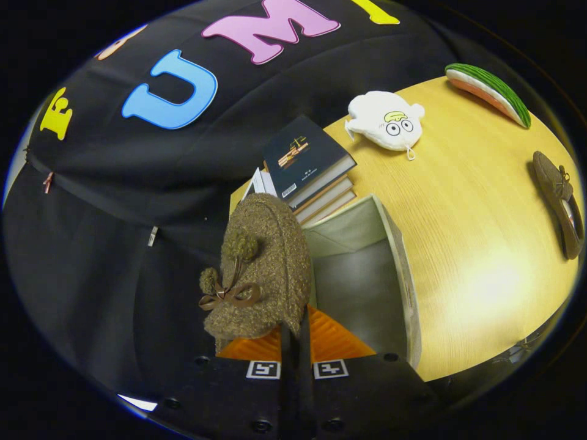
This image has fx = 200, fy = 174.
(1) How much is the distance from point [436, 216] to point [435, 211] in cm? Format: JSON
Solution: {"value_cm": 1.0}
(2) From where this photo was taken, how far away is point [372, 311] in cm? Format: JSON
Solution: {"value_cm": 29.2}
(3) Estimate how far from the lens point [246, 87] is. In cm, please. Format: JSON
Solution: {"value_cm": 50.6}
